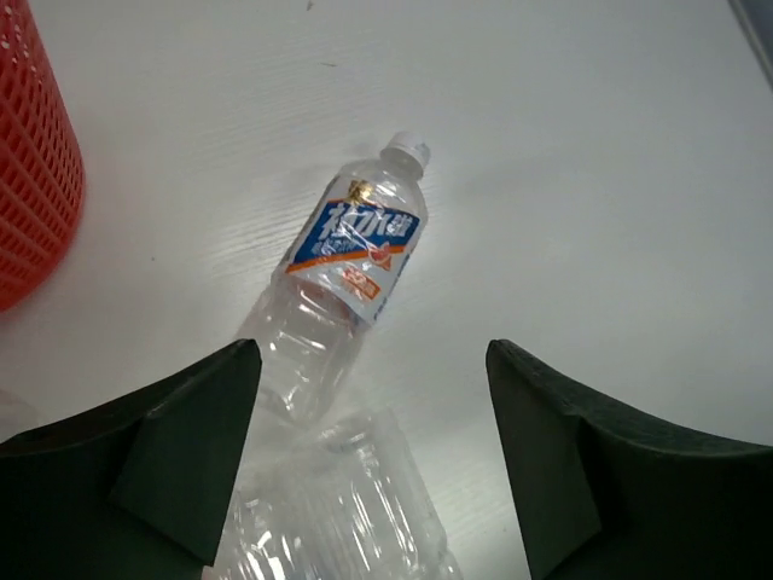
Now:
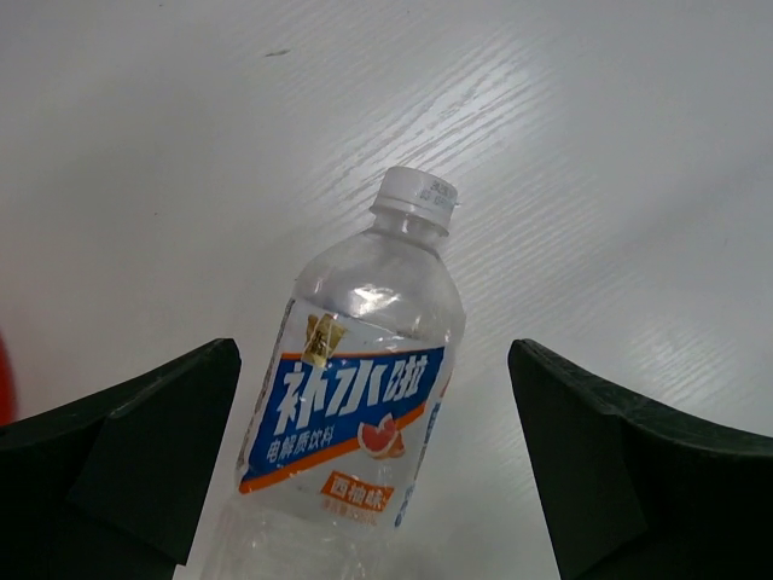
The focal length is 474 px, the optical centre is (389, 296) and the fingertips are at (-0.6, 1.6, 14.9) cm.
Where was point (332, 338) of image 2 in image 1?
[364, 193]
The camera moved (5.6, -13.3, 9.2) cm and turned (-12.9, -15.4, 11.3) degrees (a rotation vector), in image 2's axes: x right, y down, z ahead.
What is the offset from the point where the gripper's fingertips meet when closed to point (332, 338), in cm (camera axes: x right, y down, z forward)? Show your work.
Same point in image 1: (364, 193)
Lens distortion: small
Without the rotation = (364, 193) rotated by (12.9, 15.4, -11.3) degrees = (463, 65)
Shift in y = 65 − 338 = -273 px
Pixels from centre = 65 − 296 = -231 px
Depth = (focal length × move down − pixels from centre × move ahead) / shift = (474 × (-13.3) − (-231) × 9.2) / (-273) = (-6304.2 − (-2125.2)) / (-273) = -4179 / (-273) = 15.3 cm
Right of the camera = (x − centre x) × depth / focal length = (332 − 389) × 15.3 / 474 = -1.8 cm
Down from the camera = (y − centre y) × depth / focal length = (338 − 296) × 15.3 / 474 = 1.4 cm
Offset = (right, down, depth) − fingertips = (-1.8, 1.4, 15.3) − (-0.6, 1.6, 14.9) = (-1.2, -0.2, 0.4) cm
Is that point where the fingertips would close? yes
